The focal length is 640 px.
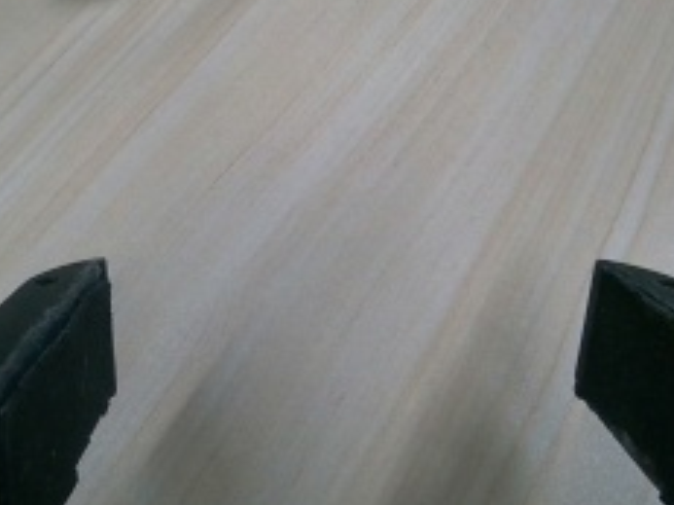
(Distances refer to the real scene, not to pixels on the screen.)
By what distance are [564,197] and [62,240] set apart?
0.112m

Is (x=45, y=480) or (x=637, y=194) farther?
(x=637, y=194)

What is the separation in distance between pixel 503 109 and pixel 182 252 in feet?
0.274

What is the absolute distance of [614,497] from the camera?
4.61 inches

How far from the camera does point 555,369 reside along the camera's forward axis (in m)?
0.128

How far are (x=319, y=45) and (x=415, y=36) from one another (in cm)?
2.5

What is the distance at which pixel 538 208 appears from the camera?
14.4cm

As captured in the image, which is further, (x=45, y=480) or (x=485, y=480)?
(x=485, y=480)

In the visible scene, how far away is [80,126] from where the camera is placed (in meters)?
0.149

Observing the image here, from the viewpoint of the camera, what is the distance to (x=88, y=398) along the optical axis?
8.5cm

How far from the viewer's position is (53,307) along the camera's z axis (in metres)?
0.077

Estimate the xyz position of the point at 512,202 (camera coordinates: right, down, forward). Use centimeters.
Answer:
(3.9, -1.1, 14.4)

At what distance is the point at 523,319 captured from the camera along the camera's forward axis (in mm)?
132

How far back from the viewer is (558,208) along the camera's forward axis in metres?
0.144

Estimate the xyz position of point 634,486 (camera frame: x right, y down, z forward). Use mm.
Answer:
(54, 42, 118)

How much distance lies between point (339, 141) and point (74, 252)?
0.065m

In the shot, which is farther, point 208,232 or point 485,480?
point 208,232

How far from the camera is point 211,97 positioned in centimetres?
15.5

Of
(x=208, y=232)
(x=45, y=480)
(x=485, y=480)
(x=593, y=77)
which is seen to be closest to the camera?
(x=45, y=480)

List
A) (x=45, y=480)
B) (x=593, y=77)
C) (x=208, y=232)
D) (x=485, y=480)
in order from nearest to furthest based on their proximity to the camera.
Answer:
(x=45, y=480) → (x=485, y=480) → (x=208, y=232) → (x=593, y=77)

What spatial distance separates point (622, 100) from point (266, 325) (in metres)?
0.102

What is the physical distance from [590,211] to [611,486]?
0.190 feet

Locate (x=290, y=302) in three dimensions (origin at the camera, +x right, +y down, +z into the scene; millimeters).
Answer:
(-10, 10, 132)
